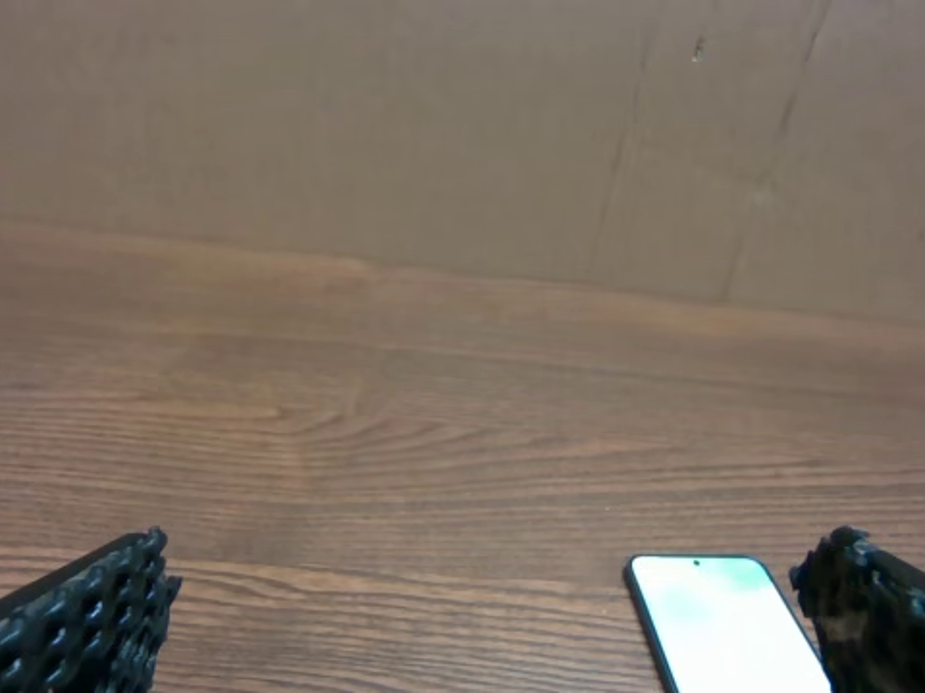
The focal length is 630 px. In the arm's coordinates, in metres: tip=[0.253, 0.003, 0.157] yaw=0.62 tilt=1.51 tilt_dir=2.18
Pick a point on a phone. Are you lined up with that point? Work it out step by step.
Phone: at (717, 620)
Going straight down, the gripper lands: below the image
Gap right in the image ≈ 0.144 m
Gap up in the image ≈ 0.124 m
Image right, in the arm's axes = (cos(yaw), sin(yaw)) = (cos(0.62), sin(0.62)) = (0.814, 0.581)
Image up, in the arm's axes = (-sin(yaw), cos(yaw)) = (-0.581, 0.814)
Move = gap right * image right + gap up * image up = 0.144 * (0.814, 0.581) + 0.124 * (-0.581, 0.814) = (0.045, 0.185) m
New position = tip + move = (0.253, 0.003) + (0.045, 0.185) = (0.298, 0.188) m
Length of the move = sqrt(0.045^2 + 0.185^2) = 0.190 m
Lined up (within 0.02 m)? 0.190 >= 0.02, so no
